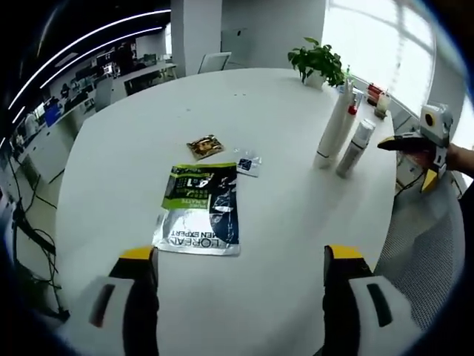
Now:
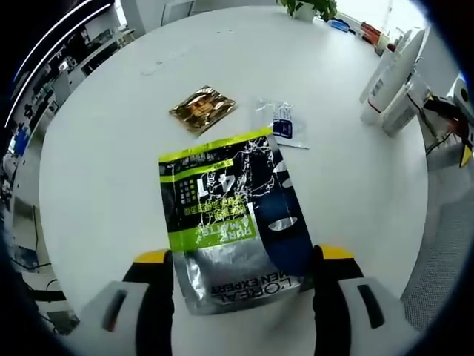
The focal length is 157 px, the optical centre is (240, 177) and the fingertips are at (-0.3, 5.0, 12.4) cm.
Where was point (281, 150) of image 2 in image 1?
[237, 174]
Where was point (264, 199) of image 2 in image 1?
[218, 194]
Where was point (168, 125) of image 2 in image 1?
[184, 151]
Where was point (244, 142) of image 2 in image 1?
[219, 167]
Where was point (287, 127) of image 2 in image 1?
[248, 164]
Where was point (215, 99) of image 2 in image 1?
[213, 143]
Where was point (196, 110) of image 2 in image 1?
[201, 147]
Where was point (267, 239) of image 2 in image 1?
[212, 213]
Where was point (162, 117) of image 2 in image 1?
[181, 146]
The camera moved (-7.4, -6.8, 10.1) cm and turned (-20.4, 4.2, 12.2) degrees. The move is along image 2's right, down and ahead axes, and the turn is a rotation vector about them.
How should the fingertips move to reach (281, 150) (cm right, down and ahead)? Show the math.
In image 1: (237, 174)
Lens distortion: small
Corrected for the turn = (237, 174) rotated by (20.4, -4.2, -12.2) degrees = (218, 118)
Shift in x = 218 - 281 = -63 px
Pixels from centre = 218 - 240 = -22 px
Depth = (focal length · move right - pixels from centre · move ahead) / shift = (157 · (-7.4) - (-22) · 10.1) / (-63) = (-1161.8 - (-222.2)) / (-63) = -939.6 / (-63) = 14.9 cm
Right of the camera ≈ 4.0 cm
Down from the camera ≈ -2.7 cm
From the fingertips = (right, down, depth) - fingertips = (4.0, -2.7, 14.9) - (-0.3, 5.0, 12.4) = (4.3, -7.7, 2.5) cm
Would closing now pinch that exact spot? no
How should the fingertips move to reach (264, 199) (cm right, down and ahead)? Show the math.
In image 1: (218, 194)
Lens distortion: small
Corrected for the turn = (218, 194) rotated by (20.4, -4.2, -12.2) degrees = (204, 143)
Shift in x = 204 - 264 = -60 px
Pixels from centre = 204 - 240 = -36 px
Depth = (focal length · move right - pixels from centre · move ahead) / shift = (157 · (-7.4) - (-36) · 10.1) / (-60) = (-1161.8 - (-363.6)) / (-60) = -798.2 / (-60) = 13.3 cm
Right of the camera = (x - centre x) · depth / focal length = (264 - 240) · 13.3 / 157 = 2.0 cm
Down from the camera = (y - centre y) · depth / focal length = (199 - 177) · 13.3 / 157 = 1.9 cm
From the fingertips = (right, down, depth) - fingertips = (2.0, 1.9, 13.3) - (-0.3, 5.0, 12.4) = (2.3, -3.1, 0.9) cm
Would closing now pinch that exact spot? no
